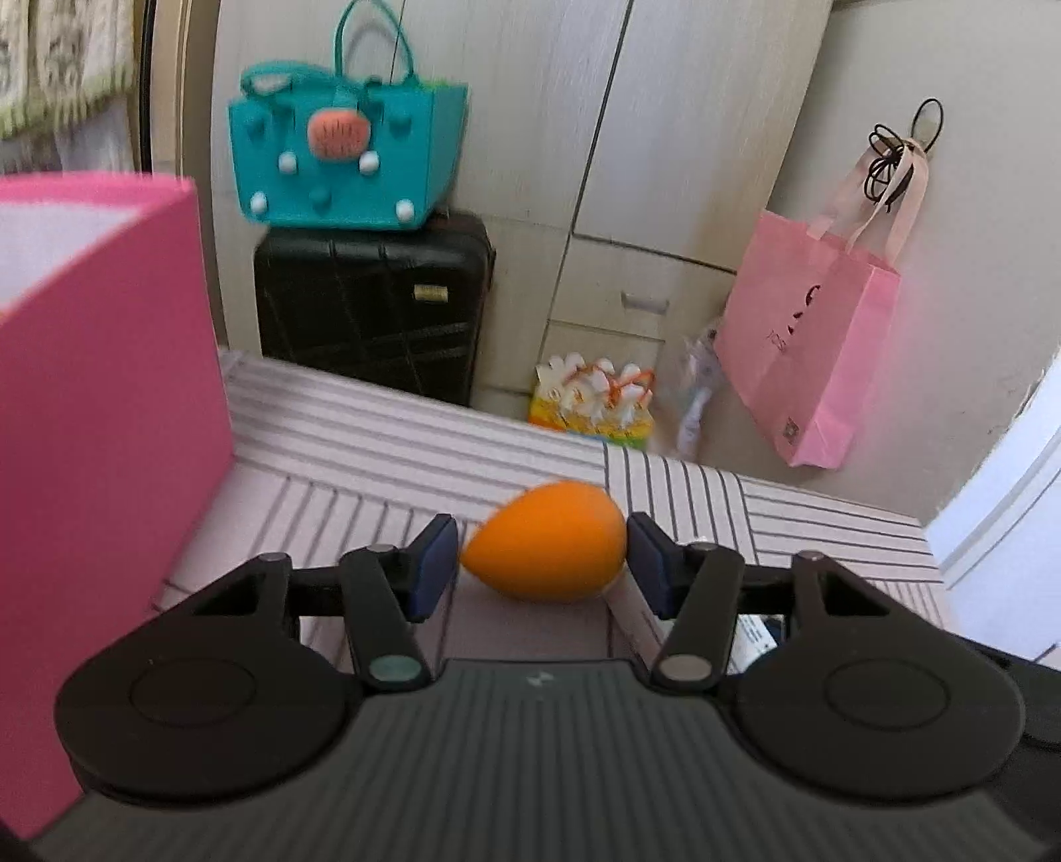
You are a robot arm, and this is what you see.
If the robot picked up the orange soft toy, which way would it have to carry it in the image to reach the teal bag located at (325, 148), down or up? up
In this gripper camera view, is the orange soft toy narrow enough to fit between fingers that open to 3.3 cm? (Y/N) N
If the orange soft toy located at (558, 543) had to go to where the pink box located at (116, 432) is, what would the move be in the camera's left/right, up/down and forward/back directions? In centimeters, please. 11.6 left, 3.2 up and 4.3 back
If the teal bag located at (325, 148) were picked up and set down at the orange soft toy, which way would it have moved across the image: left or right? right
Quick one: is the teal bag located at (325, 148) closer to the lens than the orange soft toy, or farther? farther
